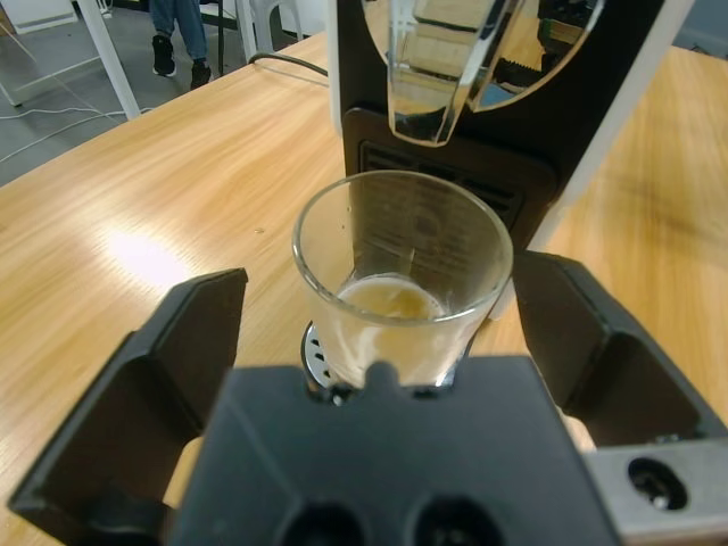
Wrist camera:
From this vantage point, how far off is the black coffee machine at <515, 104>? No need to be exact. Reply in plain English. The estimated depth of the black coffee machine at <515, 104> from the camera is 11 cm.
